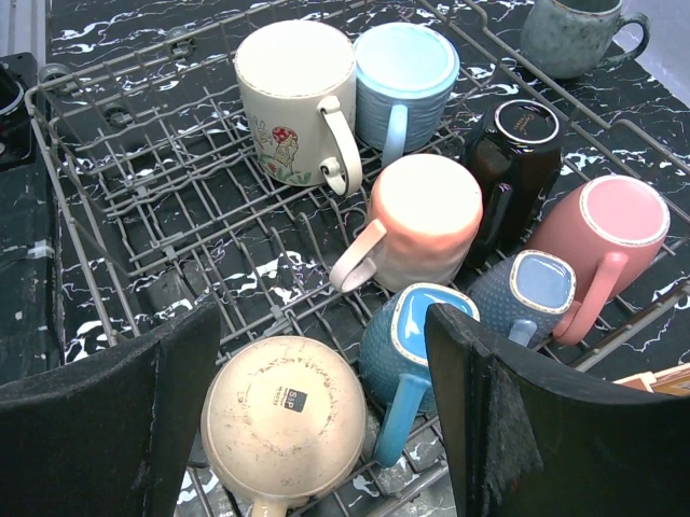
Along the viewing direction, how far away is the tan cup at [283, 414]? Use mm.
227 millimetres, roughly.

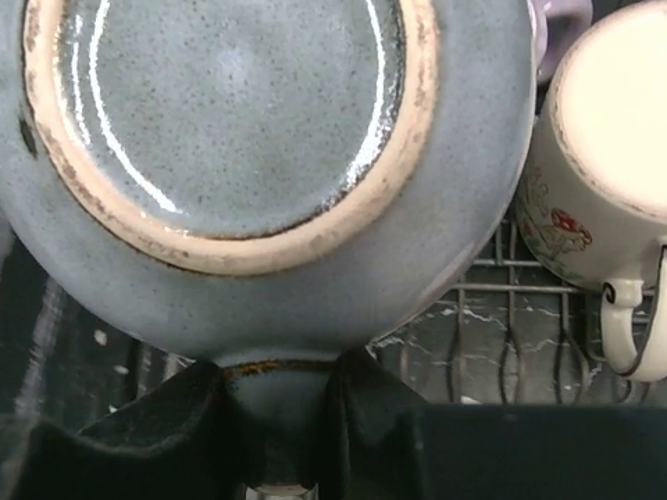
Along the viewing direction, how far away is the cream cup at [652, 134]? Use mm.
212 millimetres, roughly.

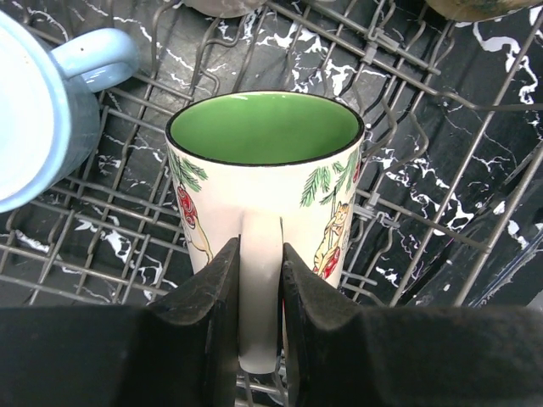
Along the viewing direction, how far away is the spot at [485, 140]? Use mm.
304 millimetres, roughly.

